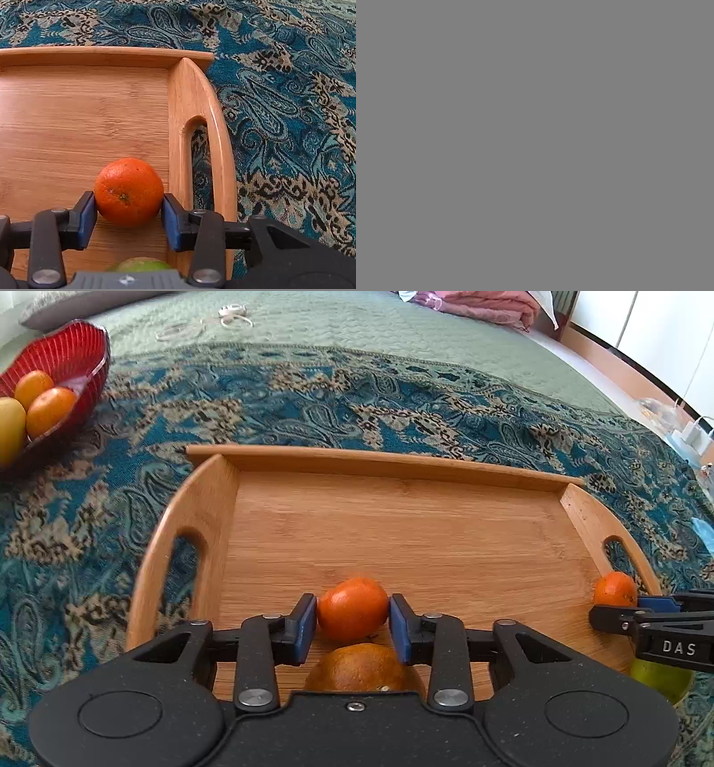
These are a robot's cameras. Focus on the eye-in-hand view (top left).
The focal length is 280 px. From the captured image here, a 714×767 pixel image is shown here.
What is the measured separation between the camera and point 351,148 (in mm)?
236

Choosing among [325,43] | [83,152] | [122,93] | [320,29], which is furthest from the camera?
[320,29]

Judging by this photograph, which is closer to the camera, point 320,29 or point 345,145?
point 345,145

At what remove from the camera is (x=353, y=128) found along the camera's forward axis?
25.0 cm

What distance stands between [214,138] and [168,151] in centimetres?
4.0

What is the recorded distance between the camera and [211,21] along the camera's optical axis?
31.9 centimetres

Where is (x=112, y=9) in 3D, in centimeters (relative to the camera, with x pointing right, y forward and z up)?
(-8.0, 31.6, 17.4)

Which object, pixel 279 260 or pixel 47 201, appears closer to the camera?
pixel 279 260

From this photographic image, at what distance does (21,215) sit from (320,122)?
0.273 m

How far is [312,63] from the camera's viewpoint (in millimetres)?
302

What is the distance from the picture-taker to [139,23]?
1.021ft

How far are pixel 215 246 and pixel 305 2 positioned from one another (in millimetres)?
518

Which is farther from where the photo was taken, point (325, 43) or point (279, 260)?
point (325, 43)

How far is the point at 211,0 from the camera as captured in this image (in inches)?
13.49

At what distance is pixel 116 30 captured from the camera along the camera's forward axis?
0.301 metres

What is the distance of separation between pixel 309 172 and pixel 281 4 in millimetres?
337

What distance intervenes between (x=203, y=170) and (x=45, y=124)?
13.0 centimetres

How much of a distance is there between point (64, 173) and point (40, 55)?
129 mm

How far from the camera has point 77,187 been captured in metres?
0.179

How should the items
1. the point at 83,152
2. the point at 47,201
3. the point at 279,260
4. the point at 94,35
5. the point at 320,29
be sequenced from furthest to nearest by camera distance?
the point at 320,29
the point at 94,35
the point at 83,152
the point at 47,201
the point at 279,260

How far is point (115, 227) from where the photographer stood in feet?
0.549

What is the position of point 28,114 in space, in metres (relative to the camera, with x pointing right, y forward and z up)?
(-0.125, 0.207, 0.025)

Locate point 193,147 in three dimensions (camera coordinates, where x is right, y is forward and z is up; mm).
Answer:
(12, 211, -2)
